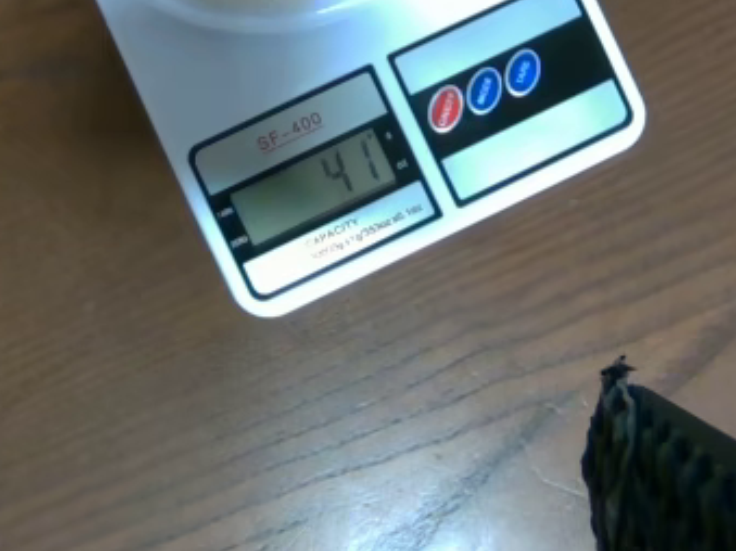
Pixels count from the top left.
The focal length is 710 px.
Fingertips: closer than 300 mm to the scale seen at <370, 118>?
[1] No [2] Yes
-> 2
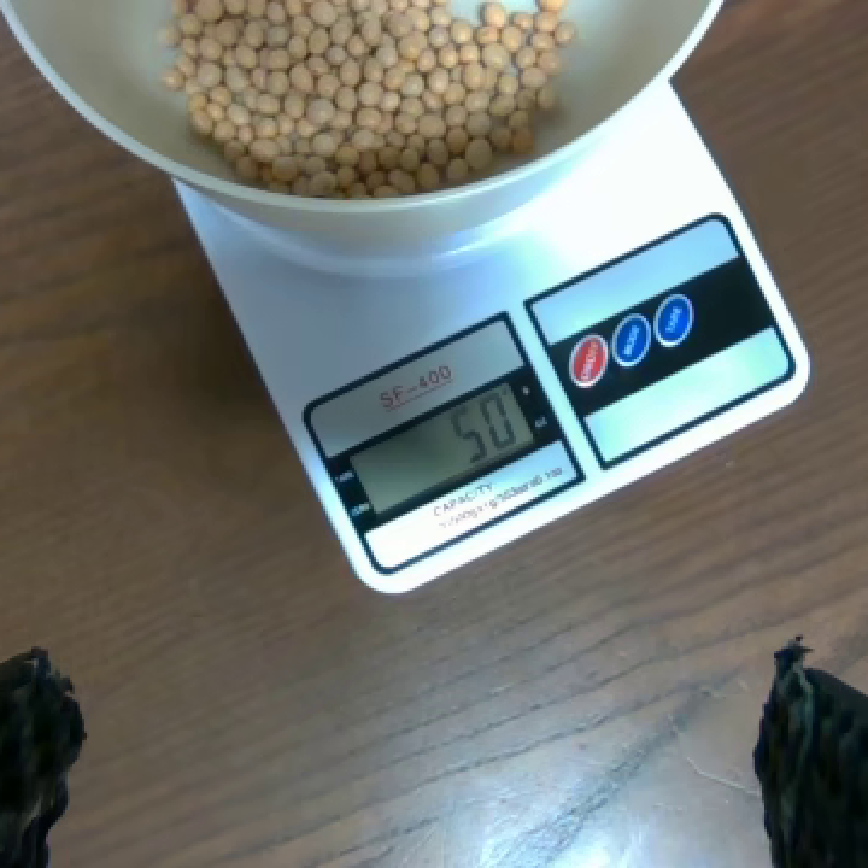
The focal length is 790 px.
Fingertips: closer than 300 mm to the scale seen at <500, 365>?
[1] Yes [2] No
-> 1
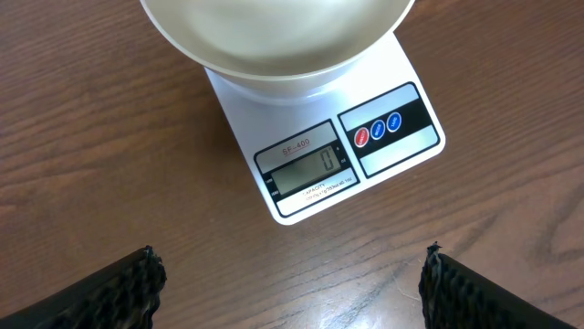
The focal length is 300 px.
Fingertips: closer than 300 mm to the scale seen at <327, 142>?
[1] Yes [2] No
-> 1
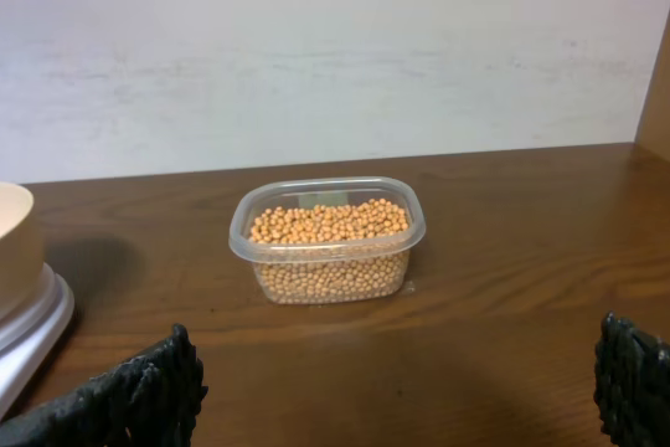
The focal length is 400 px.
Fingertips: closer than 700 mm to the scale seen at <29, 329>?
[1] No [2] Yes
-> 2
